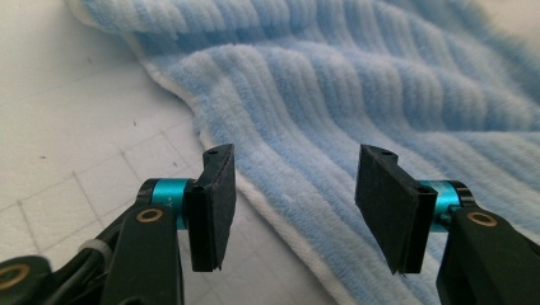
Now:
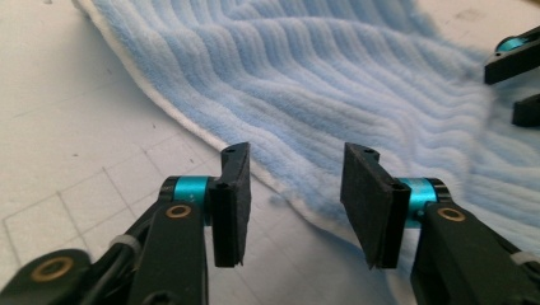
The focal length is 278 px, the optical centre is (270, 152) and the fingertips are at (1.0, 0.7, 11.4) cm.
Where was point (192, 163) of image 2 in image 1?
[176, 167]
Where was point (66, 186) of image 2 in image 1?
[29, 194]
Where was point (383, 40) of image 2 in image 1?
[406, 21]
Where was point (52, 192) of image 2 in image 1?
[13, 201]
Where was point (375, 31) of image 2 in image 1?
[398, 12]
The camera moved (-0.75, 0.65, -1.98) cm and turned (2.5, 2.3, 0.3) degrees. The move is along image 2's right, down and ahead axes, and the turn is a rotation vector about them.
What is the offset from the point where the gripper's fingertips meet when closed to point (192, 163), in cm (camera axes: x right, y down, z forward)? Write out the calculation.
Same point in image 1: (176, 167)
Lens distortion: small
With the camera's turn undone = (176, 167) rotated by (-2.5, -2.3, -0.3) degrees = (163, 180)
Disparity in x = 163 - 192 = -29 px
Pixels from centre = 163 - 270 = -107 px
Depth = (focal length · move right - pixels from centre · move ahead) / disparity = (278 · (-0.75) - (-107) · (-1.98)) / (-29) = (-208.5 - 211.86) / (-29) = -420.36 / (-29) = 14.5 cm
Right of the camera = (x - centre x) · depth / focal length = (192 - 270) · 14.5 / 278 = -4.1 cm
Down from the camera = (y - centre y) · depth / focal length = (163 - 152) · 14.5 / 278 = 0.6 cm
From the fingertips = (right, down, depth) - fingertips = (-4.1, 0.6, 14.5) - (1.0, 0.7, 11.4) = (-5.1, -0.1, 3.1) cm
Would the fingertips close on that exact spot? no
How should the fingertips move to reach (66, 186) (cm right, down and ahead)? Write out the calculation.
Same point in image 1: (29, 194)
Lens distortion: small
With the camera's turn undone = (29, 194) rotated by (-2.5, -2.3, -0.3) degrees = (7, 210)
Disparity in x = 7 - 66 = -59 px
Pixels from centre = 7 - 270 = -263 px
Depth = (focal length · move right - pixels from centre · move ahead) / disparity = (278 · (-0.75) - (-263) · (-1.98)) / (-59) = (-208.5 - 520.74) / (-59) = -729.24 / (-59) = 12.4 cm
Right of the camera = (x - centre x) · depth / focal length = (66 - 270) · 12.4 / 278 = -9.1 cm
Down from the camera = (y - centre y) · depth / focal length = (186 - 152) · 12.4 / 278 = 1.5 cm
From the fingertips = (right, down, depth) - fingertips = (-9.1, 1.5, 12.4) - (1.0, 0.7, 11.4) = (-10.1, 0.8, 1.0) cm
Would the fingertips close on that exact spot? no
